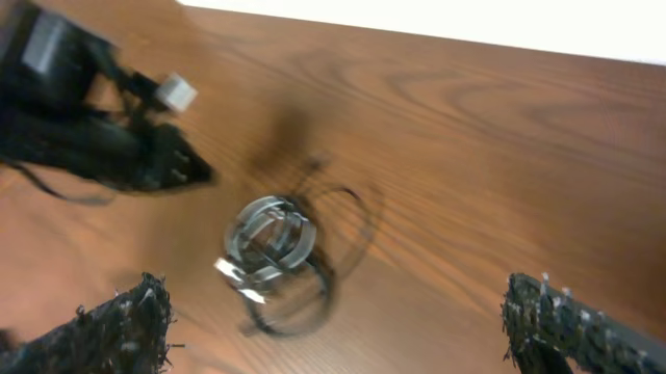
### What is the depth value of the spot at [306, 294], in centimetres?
roughly 40.1 cm

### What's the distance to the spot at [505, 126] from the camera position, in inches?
roughly 16.2 in

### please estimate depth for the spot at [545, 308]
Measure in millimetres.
roughly 76 mm

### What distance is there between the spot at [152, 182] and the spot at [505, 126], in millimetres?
roughly 405 mm

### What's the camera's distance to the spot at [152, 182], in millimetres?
roughly 332 mm

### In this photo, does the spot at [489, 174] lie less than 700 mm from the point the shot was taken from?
yes

